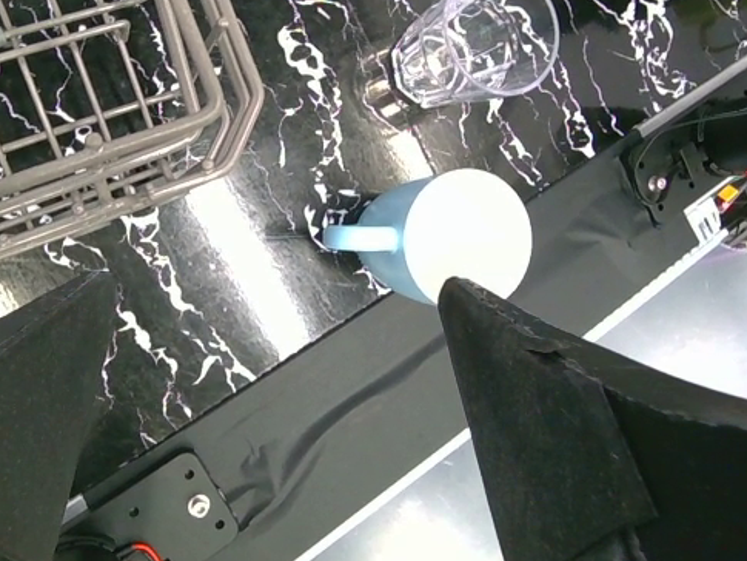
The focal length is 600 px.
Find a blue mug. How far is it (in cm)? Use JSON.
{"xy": [456, 224], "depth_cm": 34.0}
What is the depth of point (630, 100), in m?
0.510
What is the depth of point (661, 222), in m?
0.505
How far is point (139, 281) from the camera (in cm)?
39.1
